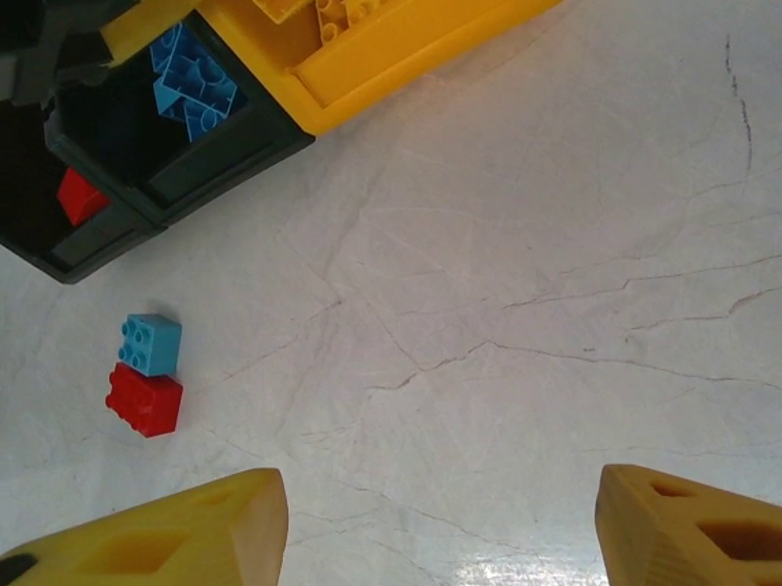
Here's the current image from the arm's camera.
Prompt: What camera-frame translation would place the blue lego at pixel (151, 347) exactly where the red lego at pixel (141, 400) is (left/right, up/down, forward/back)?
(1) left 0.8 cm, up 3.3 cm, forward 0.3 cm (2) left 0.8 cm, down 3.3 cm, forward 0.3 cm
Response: 2

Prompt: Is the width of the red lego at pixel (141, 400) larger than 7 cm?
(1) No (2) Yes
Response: 1

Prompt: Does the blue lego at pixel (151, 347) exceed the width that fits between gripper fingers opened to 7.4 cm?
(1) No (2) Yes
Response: 1

